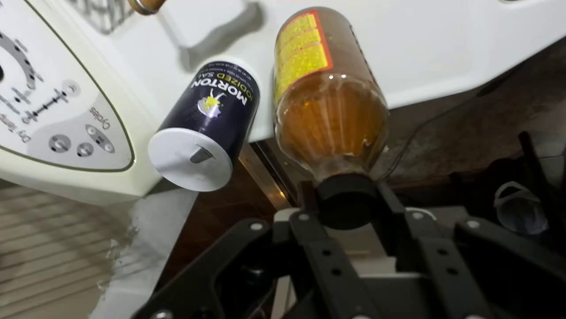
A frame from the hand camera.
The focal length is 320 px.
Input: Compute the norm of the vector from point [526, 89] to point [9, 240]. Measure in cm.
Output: 156.4 cm
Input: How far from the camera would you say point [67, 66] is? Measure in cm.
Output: 37.4 cm
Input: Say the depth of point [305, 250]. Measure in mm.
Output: 98 mm
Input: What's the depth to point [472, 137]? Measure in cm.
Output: 137.1 cm
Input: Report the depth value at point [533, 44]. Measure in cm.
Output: 34.4 cm
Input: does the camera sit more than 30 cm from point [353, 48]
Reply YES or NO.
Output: NO
